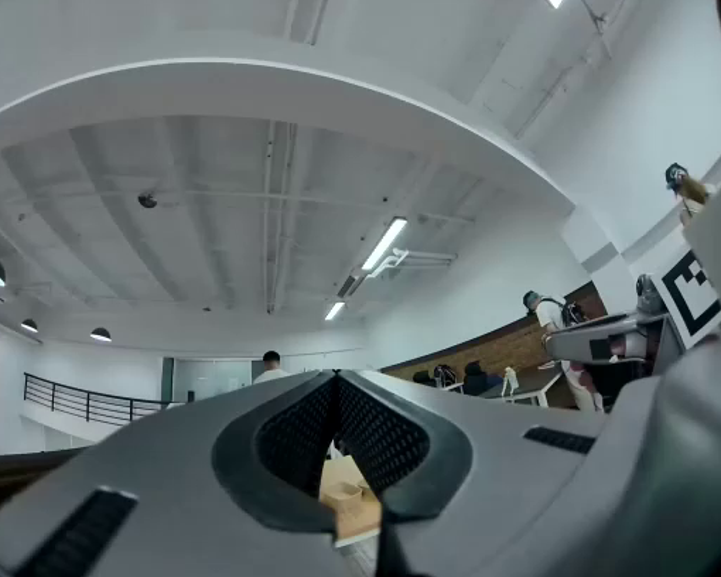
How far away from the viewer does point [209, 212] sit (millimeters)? Looks like 2356 millimeters.
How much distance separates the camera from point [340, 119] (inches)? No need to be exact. It's roughly 27 inches from the lens.
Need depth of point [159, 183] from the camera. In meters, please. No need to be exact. Somewhere near 1.66 meters.
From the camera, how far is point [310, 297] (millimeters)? Somewhere near 5233 millimeters.
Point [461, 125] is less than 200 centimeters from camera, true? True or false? true
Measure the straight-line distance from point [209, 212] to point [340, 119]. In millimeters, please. Around 2605 millimeters, point to point.
